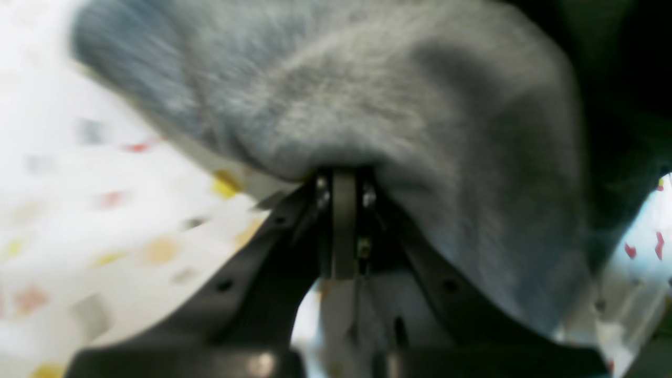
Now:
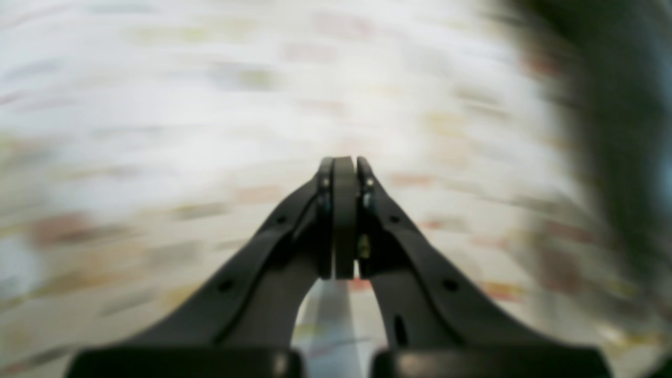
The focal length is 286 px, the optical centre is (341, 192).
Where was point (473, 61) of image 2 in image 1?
[111, 295]
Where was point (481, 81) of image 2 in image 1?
[133, 319]
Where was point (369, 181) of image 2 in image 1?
on the gripper
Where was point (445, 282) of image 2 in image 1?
on the gripper
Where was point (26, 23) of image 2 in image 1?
out of view
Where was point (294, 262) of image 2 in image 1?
on the gripper
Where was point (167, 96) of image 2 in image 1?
out of view
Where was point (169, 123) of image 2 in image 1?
out of view
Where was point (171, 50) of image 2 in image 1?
out of view
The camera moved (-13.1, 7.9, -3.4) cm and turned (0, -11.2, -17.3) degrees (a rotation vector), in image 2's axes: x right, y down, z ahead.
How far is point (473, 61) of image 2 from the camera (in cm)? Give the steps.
Match in image 1: (111, 295)
Lens distortion: small
With the camera's turn undone = (111, 295) rotated by (0, 11.2, 17.3) degrees = (174, 226)
Shift in x = 174 - 473 = -299 px
Pixels from centre = 174 - 341 = -167 px
Depth = (focal length * move right - pixels from centre * move ahead) / shift = (286 * (-13.1) - (-167) * (-3.4)) / (-299) = (-3746.6 - 567.8) / (-299) = -4314.4 / (-299) = 14.4 cm
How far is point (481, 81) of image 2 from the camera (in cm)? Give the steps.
Match in image 1: (133, 319)
Lens distortion: small
With the camera's turn undone = (133, 319) rotated by (0, 11.2, 17.3) degrees = (184, 252)
Shift in x = 184 - 481 = -297 px
Pixels from centre = 184 - 341 = -157 px
Depth = (focal length * move right - pixels from centre * move ahead) / shift = (286 * (-13.1) - (-157) * (-3.4)) / (-297) = (-3746.6 - 533.8) / (-297) = -4280.4 / (-297) = 14.4 cm
